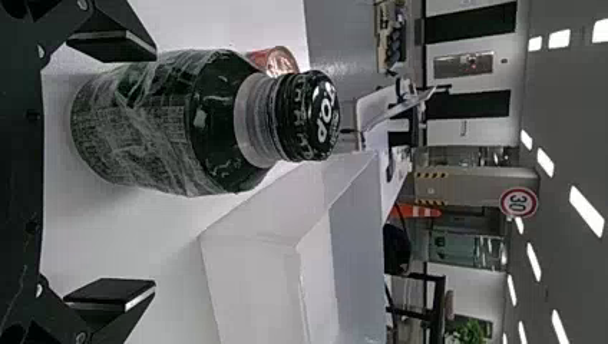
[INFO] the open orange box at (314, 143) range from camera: open orange box not found
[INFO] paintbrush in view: false
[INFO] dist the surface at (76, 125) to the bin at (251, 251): 12.9 centimeters
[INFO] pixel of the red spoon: no red spoon in view
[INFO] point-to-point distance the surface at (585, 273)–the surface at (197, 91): 624.0 centimeters
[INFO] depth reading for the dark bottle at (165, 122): 12.7 centimeters
